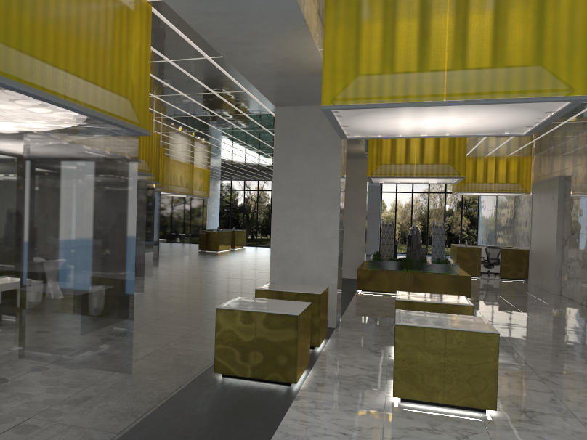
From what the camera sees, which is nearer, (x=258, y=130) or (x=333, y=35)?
(x=333, y=35)

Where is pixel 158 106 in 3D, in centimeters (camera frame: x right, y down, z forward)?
(-403, -348, 1855)

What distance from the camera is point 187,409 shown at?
8201 mm

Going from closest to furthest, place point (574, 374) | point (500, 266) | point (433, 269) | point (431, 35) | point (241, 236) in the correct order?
1. point (431, 35)
2. point (574, 374)
3. point (433, 269)
4. point (500, 266)
5. point (241, 236)

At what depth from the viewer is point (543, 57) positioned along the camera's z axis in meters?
8.65

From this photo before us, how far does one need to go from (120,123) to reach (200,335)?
624cm

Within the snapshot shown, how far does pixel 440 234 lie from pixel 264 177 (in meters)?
27.4

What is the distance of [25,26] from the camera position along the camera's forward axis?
6141 millimetres

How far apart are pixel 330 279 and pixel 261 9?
27.8 feet

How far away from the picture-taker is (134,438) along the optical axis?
22.7 ft

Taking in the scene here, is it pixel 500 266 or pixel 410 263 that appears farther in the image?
pixel 500 266

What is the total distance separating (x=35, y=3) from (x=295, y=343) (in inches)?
239

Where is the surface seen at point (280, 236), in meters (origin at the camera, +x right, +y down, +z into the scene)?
(-0.34, 0.41, 15.86)

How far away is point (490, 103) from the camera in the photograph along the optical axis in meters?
8.77

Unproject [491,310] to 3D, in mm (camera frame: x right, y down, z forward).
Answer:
(5752, 2750, 20991)

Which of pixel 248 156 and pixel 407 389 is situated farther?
pixel 248 156

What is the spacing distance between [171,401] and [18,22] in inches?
210

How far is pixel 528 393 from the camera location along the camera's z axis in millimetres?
10867

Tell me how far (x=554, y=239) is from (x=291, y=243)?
1526 cm

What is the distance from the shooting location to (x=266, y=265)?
1367 inches

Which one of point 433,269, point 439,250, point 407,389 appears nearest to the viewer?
point 407,389

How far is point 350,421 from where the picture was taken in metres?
8.44

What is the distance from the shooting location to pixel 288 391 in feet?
31.4
